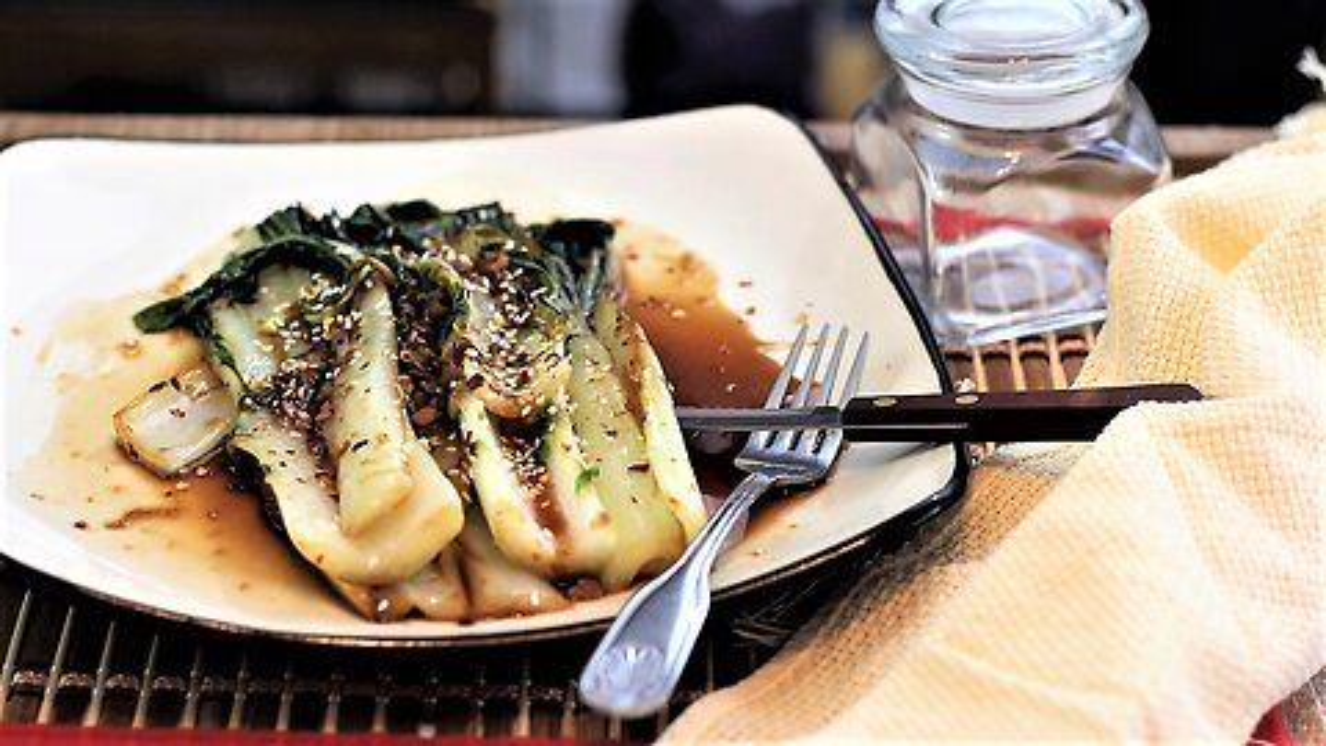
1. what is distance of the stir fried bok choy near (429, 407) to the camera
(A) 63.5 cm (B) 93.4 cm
(B) 93.4 cm
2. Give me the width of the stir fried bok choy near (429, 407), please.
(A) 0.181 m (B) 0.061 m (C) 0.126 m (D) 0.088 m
(A) 0.181 m
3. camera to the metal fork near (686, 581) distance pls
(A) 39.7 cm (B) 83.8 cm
(B) 83.8 cm
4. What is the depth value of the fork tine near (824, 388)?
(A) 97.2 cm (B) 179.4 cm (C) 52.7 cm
(A) 97.2 cm
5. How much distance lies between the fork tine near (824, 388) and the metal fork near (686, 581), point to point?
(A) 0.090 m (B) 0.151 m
(B) 0.151 m
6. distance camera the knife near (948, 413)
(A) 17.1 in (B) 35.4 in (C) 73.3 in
(B) 35.4 in
